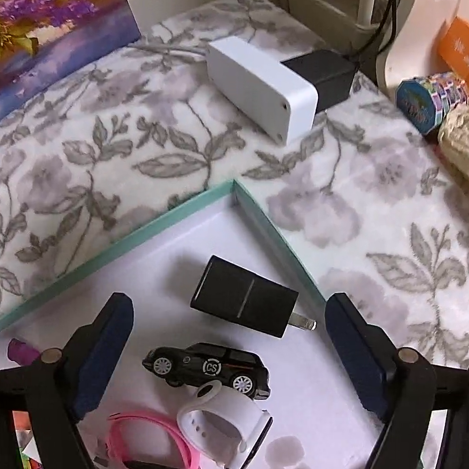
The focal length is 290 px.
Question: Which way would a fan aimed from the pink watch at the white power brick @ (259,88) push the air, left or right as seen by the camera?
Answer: Right.

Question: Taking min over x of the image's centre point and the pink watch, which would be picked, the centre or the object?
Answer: The object.

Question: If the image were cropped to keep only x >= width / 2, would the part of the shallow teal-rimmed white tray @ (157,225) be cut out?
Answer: Yes.

